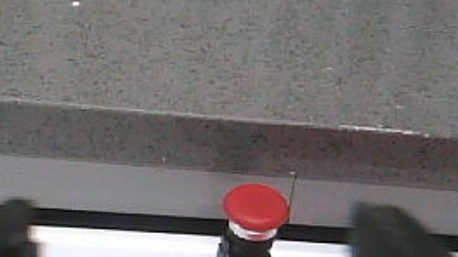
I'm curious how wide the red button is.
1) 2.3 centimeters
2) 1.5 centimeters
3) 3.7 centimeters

3

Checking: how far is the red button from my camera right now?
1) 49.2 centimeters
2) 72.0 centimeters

1

